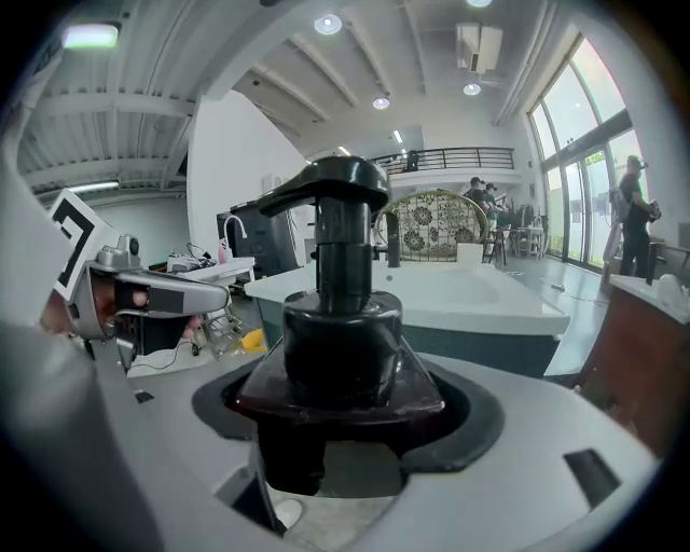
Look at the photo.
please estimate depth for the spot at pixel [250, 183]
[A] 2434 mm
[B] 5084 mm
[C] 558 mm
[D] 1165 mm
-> [A] 2434 mm
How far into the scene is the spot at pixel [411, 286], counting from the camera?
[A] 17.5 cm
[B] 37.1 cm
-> [B] 37.1 cm
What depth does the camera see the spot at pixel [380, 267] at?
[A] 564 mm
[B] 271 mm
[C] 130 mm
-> [A] 564 mm
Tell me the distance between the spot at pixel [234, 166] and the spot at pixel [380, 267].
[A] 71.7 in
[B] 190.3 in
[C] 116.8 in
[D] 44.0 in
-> [C] 116.8 in
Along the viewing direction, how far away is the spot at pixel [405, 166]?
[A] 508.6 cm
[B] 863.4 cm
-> [A] 508.6 cm
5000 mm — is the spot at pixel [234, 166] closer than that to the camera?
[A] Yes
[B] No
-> [A] Yes
